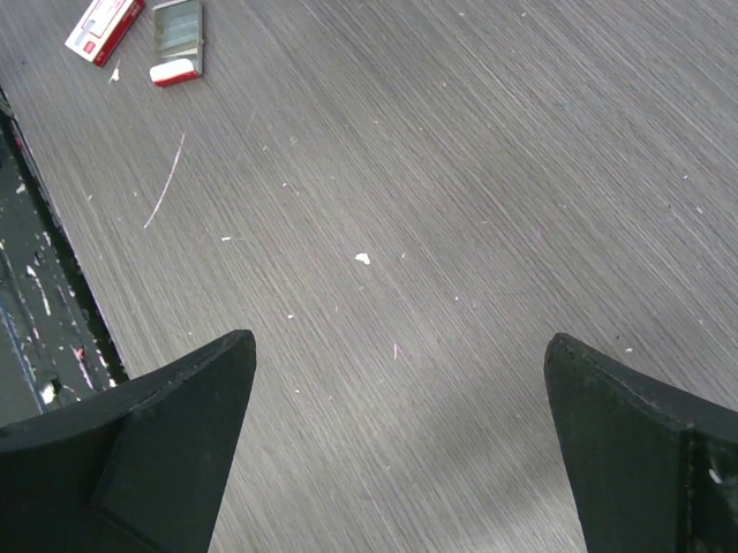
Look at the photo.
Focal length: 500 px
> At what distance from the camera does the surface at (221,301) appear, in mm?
It's roughly 358 mm from the lens.
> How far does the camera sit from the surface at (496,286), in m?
It's about 0.30 m away.
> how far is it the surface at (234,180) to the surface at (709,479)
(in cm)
Around 36 cm, point to point.
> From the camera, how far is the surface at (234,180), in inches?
Close to 15 in.
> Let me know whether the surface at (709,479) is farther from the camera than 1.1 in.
yes
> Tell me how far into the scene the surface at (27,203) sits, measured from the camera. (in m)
It's roughly 0.43 m from the lens.
